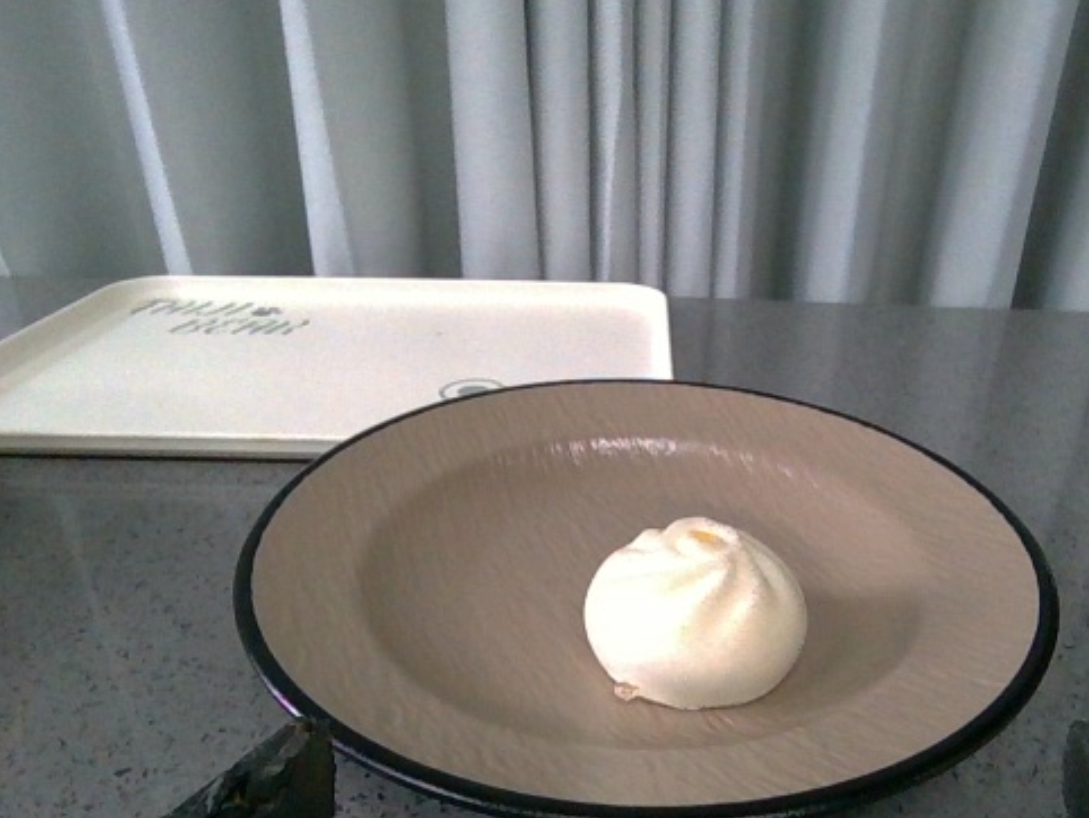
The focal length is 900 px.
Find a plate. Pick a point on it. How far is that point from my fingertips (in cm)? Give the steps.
Where the fingertips would meet: at (676, 746), depth ≈ 10.0 cm
Plate: at (412, 579), depth ≈ 27.9 cm
Ahead = object depth - fingertip depth = 27.9 - 10.0 = 17.9 cm
Right of the fingertips ≈ -6.8 cm
Down from the fingertips ≈ -1.2 cm
Straight-line distance = √(ahead² + right² + down²) = √(17.9² + (-6.8)² + (-1.2)²) = 19.2 cm
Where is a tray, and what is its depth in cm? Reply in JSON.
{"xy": [161, 364], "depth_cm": 52.0}
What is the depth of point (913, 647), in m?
0.23
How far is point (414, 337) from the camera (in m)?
0.56
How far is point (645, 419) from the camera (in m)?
0.34
